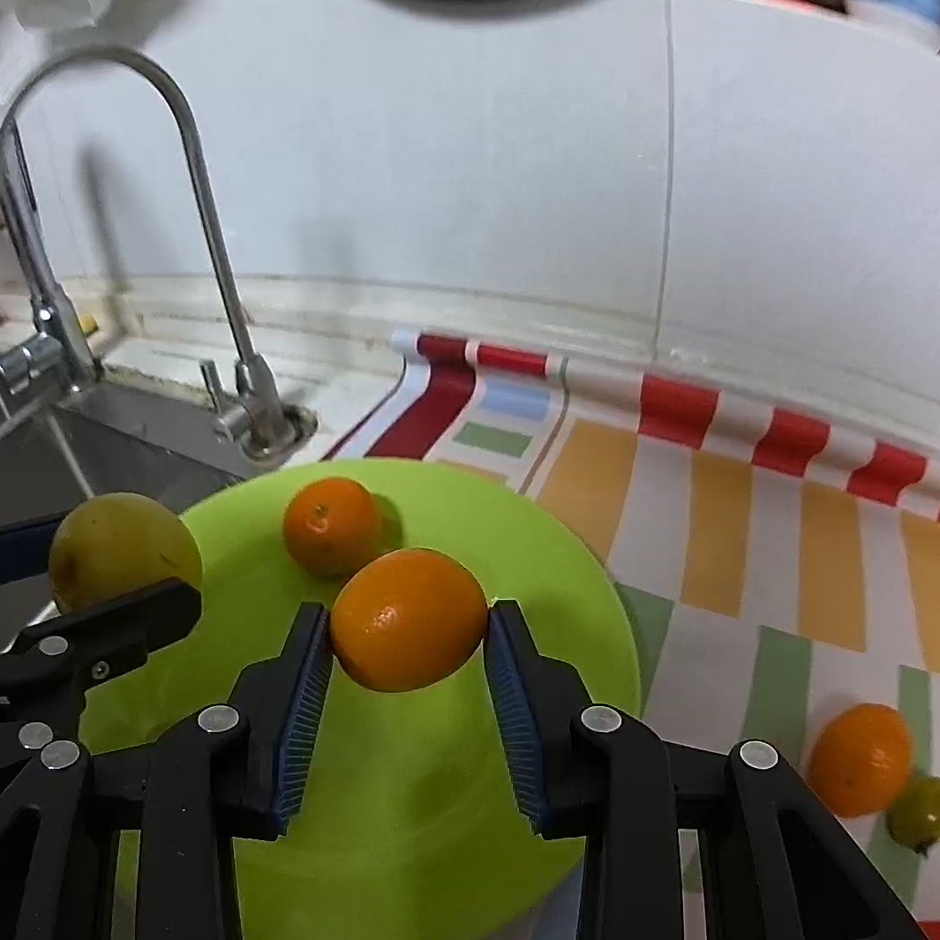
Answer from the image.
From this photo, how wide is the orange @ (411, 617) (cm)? 3.3 cm
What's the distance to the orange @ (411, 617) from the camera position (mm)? 106 mm
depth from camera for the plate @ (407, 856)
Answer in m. 0.135 m
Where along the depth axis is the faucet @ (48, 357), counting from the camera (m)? 0.424 m
